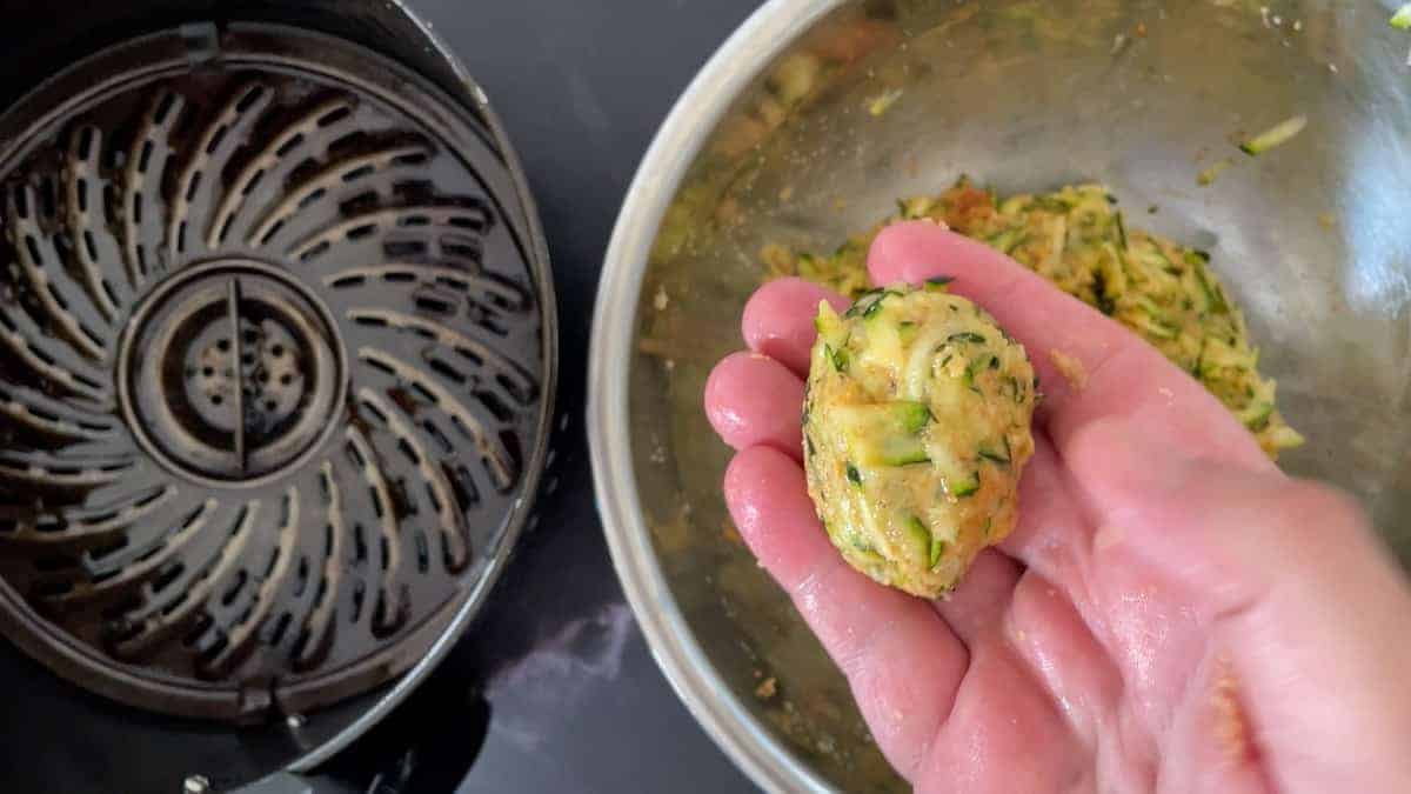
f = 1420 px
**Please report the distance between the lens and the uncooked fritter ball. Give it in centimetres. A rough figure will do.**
I'd say 29 cm.

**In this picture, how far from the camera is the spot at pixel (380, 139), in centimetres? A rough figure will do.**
That's 36 cm.

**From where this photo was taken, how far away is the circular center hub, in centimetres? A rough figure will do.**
About 36 cm from the camera.

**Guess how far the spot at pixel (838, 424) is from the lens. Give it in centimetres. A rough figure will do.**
Maybe 29 cm.

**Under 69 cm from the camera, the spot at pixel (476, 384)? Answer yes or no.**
Yes.

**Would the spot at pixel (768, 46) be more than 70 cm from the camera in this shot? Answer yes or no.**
No.

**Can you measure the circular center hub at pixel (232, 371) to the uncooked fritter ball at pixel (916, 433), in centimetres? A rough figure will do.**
~18 cm

